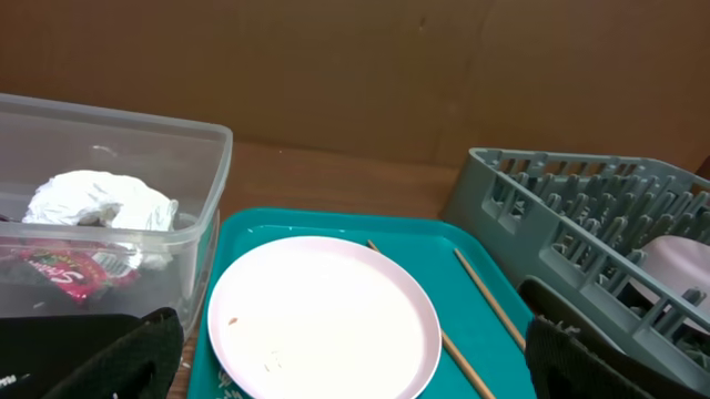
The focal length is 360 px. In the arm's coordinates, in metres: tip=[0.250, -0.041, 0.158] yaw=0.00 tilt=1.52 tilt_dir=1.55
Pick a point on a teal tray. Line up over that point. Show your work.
Teal tray: at (417, 242)
Going straight down, the gripper lands: below the picture
Gap right in the picture ≈ 0.117 m
Gap up in the picture ≈ 0.294 m
Picture right, in the arm's axes = (cos(yaw), sin(yaw)) = (cos(0.00), sin(0.00)) = (1.000, 0.000)
Picture up, in the arm's axes = (-sin(yaw), cos(yaw)) = (0.000, 1.000)
Move = gap right · picture right + gap up · picture up = 0.117 · (1.000, 0.000) + 0.294 · (0.000, 1.000) = (0.117, 0.294) m
Goal = tip + move = (0.250, -0.041) + (0.117, 0.294) = (0.367, 0.253) m
Distance to move = √(0.117² + 0.294²) = 0.316 m
Lined up before moving (within 0.02 m)? 0.316 ≥ 0.02, so no
